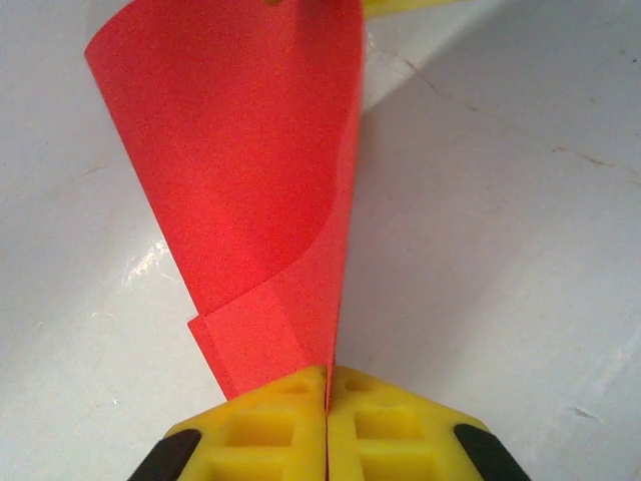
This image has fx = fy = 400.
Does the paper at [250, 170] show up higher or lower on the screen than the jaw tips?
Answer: higher
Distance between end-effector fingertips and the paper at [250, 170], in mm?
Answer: roughly 66mm
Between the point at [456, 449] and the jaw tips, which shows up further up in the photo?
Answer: the jaw tips
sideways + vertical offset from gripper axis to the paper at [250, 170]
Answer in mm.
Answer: 23mm to the left; 39mm up
